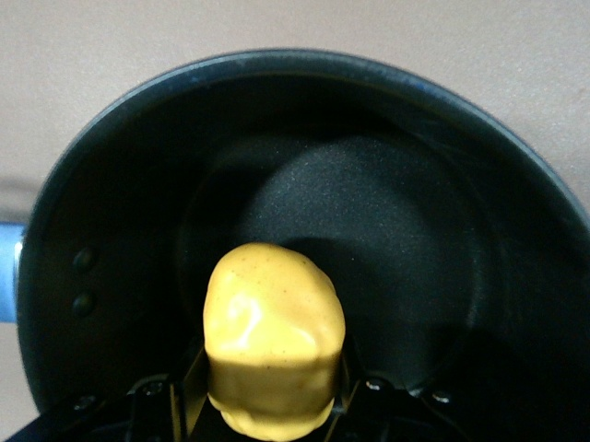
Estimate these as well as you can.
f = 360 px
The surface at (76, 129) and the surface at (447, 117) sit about 7 in from each other.
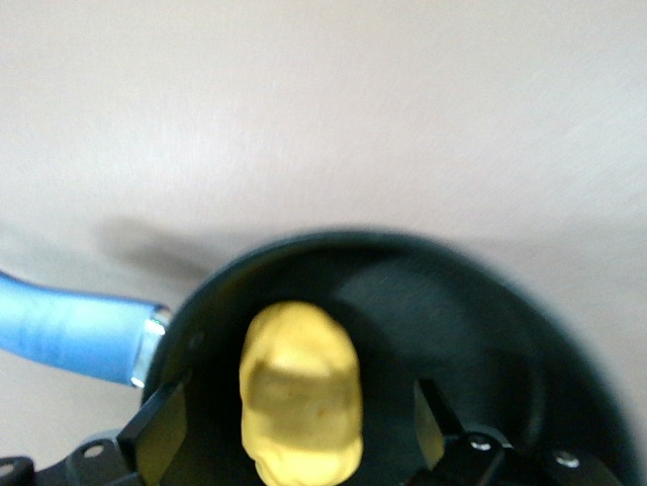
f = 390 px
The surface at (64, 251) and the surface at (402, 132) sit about 9 in from each other.
